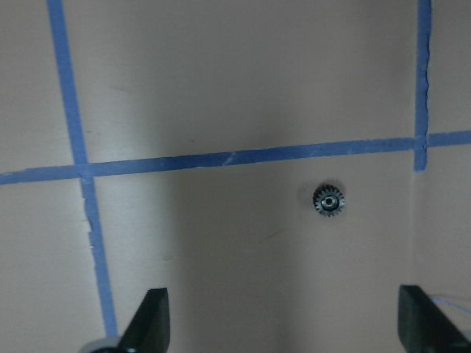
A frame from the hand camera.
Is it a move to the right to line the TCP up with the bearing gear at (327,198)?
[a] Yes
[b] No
[a] Yes

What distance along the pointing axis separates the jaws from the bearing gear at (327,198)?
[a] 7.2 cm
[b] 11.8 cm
[b] 11.8 cm

